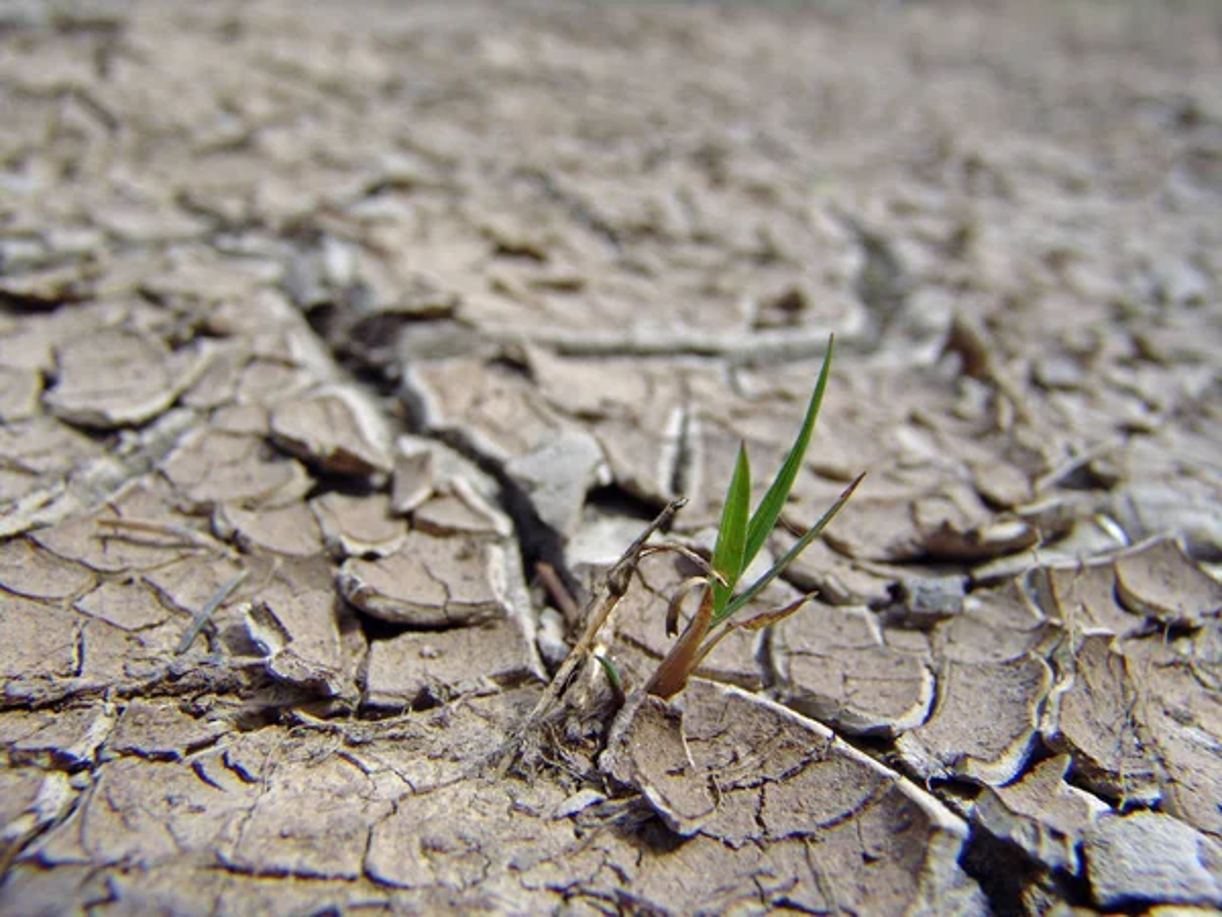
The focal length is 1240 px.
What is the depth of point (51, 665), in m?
0.156
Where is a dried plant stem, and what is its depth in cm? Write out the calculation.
Position in the image: (589, 632)
Edges: (500, 773), (679, 498)
Size in pixels = sqrt((679 - 500)^2 + (773 - 498)^2) = 328 px
Physical size: about 4.2 cm
Distance from the camera = focal length * physical size / size in pixels = 1240 * 4.2 / 328 = 15.9 cm
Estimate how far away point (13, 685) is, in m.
0.152
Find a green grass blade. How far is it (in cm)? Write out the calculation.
Position in the image: (787, 469)
Edges: (748, 563), (834, 335)
Size in pixels = sqrt((834 - 748)^2 + (563 - 335)^2) = 244 px
Physical size: about 2.9 cm
Distance from the camera = focal length * physical size / size in pixels = 1240 * 2.9 / 244 = 14.7 cm
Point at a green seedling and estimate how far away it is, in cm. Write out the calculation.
Position in the image: (711, 583)
Edges: (500, 771), (834, 343)
Size in pixels = sqrt((834 - 500)^2 + (771 - 343)^2) = 543 px
Physical size: about 6.6 cm
Distance from the camera = focal length * physical size / size in pixels = 1240 * 6.6 / 543 = 15.1 cm
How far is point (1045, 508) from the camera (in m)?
0.199
